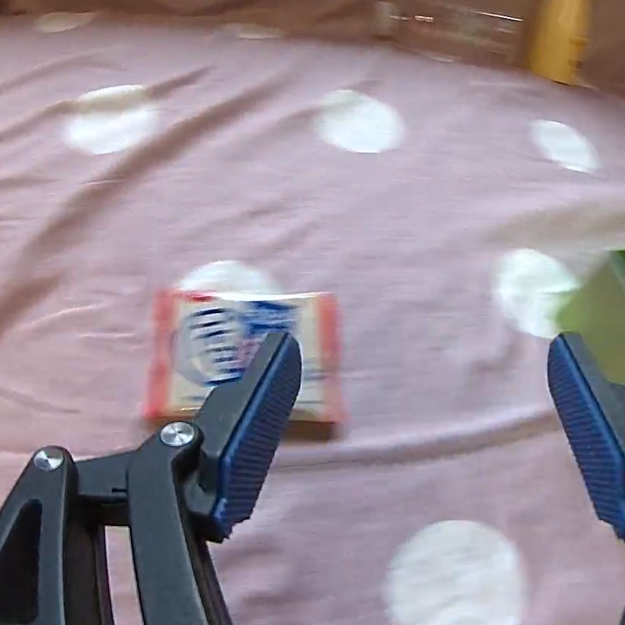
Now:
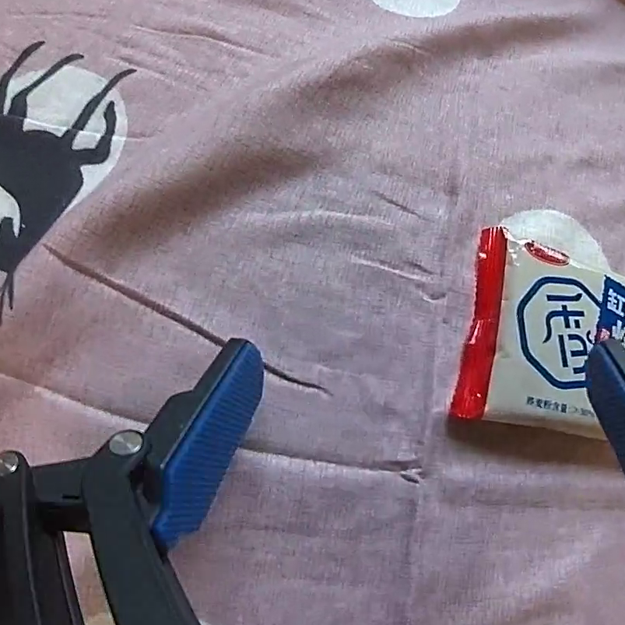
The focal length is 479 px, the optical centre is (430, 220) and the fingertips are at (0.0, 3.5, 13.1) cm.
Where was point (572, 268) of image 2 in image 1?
[221, 301]
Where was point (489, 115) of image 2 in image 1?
[168, 207]
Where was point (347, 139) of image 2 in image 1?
[71, 261]
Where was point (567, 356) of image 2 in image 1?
[213, 364]
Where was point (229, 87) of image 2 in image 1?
[4, 250]
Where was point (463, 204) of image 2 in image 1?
[146, 279]
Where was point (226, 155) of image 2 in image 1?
[2, 295]
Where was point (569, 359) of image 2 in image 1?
[214, 365]
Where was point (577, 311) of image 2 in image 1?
[220, 331]
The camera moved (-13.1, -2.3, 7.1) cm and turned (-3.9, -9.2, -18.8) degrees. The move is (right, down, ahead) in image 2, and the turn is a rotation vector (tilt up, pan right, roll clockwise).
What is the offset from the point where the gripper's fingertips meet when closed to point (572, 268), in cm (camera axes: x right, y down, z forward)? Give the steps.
In image 1: (221, 301)
Lens distortion: too large to triangulate
Estimated depth: about 17.8 cm
Right of the camera: about 5.5 cm
Down from the camera: about 1.9 cm
From the fingertips = (right, down, depth) - fingertips = (5.5, 1.9, 17.8) - (0.0, 3.5, 13.1) = (5.5, -1.6, 4.7) cm
Between the fingers? no
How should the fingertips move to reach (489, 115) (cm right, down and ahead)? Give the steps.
In image 1: (168, 207)
Lens distortion: too large to triangulate
Estimated depth: about 21.3 cm
Right of the camera: about 2.7 cm
Down from the camera: about -4.8 cm
From the fingertips = (right, down, depth) - fingertips = (2.7, -4.8, 21.3) - (0.0, 3.5, 13.1) = (2.7, -8.3, 8.2) cm
Between the fingers? no
